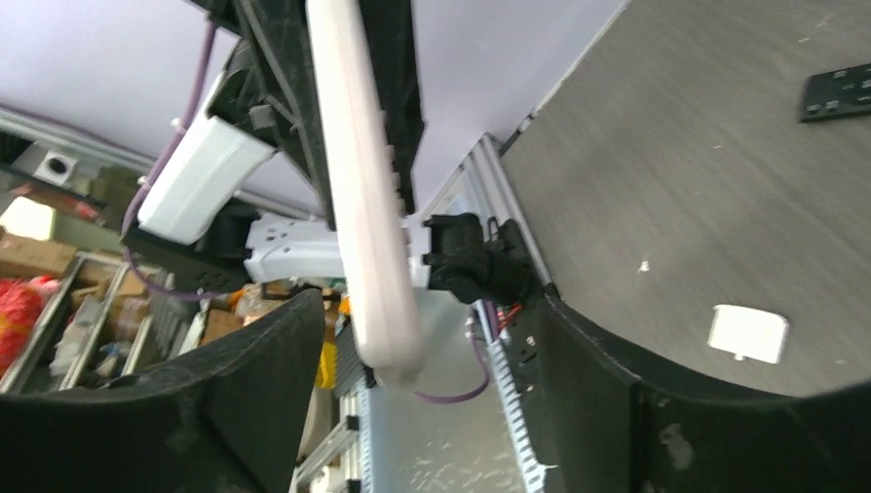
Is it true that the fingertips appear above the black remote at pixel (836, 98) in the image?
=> No.
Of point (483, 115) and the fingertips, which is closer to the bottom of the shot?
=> The fingertips are closer to the bottom edge than point (483, 115).
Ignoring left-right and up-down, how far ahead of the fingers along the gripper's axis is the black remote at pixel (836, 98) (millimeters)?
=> 210 millimeters ahead.
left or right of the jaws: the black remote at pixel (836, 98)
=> Hmm, right.
